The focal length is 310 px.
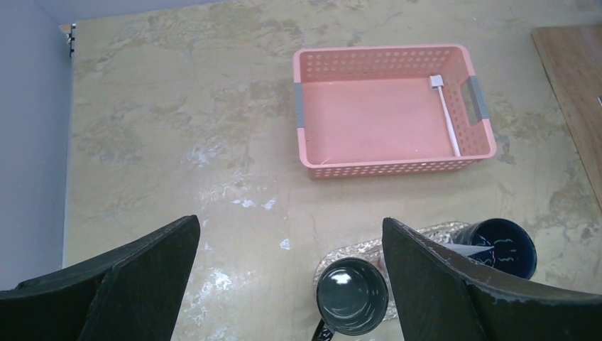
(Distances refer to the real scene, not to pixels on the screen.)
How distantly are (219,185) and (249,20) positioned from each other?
1.159 feet

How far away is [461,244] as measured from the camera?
41.7 centimetres

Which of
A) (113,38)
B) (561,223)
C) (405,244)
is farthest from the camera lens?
(113,38)

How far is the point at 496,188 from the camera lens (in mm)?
523

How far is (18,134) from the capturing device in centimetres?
46.8

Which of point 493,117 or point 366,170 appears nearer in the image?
point 366,170

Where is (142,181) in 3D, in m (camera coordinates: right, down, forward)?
(-0.274, 0.016, 0.512)

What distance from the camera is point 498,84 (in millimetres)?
591

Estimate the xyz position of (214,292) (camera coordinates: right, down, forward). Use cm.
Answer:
(-13.7, 18.1, 45.9)

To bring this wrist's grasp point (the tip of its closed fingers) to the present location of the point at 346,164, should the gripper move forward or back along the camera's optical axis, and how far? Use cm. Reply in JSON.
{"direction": "forward", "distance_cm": 29.5}

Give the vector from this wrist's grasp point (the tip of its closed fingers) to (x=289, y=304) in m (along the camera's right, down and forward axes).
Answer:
(-0.016, 0.174, 0.309)

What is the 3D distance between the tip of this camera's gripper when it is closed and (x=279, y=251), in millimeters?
349

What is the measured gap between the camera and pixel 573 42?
61.9cm

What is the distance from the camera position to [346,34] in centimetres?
62.2

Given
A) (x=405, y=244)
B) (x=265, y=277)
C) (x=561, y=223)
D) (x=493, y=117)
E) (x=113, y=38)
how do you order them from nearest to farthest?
1. (x=405, y=244)
2. (x=265, y=277)
3. (x=561, y=223)
4. (x=493, y=117)
5. (x=113, y=38)

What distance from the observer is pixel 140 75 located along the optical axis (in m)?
0.580

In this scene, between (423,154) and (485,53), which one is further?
(485,53)

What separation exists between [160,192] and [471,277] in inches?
20.25

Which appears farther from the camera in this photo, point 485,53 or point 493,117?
point 485,53

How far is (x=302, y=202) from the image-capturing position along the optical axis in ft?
1.664

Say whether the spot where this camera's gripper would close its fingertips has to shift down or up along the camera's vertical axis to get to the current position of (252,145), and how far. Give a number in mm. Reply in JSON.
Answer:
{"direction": "up", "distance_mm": 70}

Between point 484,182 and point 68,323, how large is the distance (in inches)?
23.03

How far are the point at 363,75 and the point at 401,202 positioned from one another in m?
0.245

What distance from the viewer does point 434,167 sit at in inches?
19.49

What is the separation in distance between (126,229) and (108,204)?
0.179 ft

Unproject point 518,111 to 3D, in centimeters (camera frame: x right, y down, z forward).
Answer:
(40.4, -11.5, 57.3)
